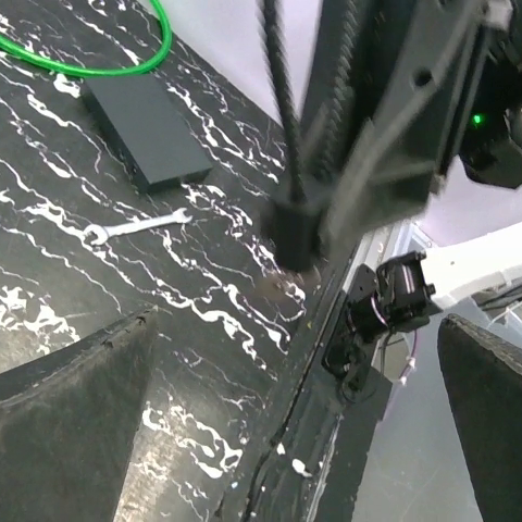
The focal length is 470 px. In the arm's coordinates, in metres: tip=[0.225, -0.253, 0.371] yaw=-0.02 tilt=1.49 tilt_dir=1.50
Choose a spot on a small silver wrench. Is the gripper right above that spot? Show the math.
Small silver wrench: at (102, 233)
Going straight down, the gripper lands at: (53, 479)
Gap right in the picture: about -0.020 m (as if seen from straight overhead; perspective puts the point's pixel right of the landing spot)
Gap up in the picture: about 0.249 m
Picture right, in the arm's axes = (cos(yaw), sin(yaw)) = (cos(-0.02), sin(-0.02)) = (1.000, -0.020)
Picture up, in the arm's axes = (-sin(yaw), cos(yaw)) = (0.020, 1.000)
Move = gap right * picture right + gap up * picture up = -0.020 * (1.000, -0.020) + 0.249 * (0.020, 1.000) = (-0.015, 0.249) m
Goal = tip + move = (0.225, -0.253) + (-0.015, 0.249) = (0.210, -0.004) m
Distance to move = sqrt((-0.015)^2 + 0.249^2) = 0.249 m
Lined up (within 0.02 m)? 0.249 >= 0.02, so no
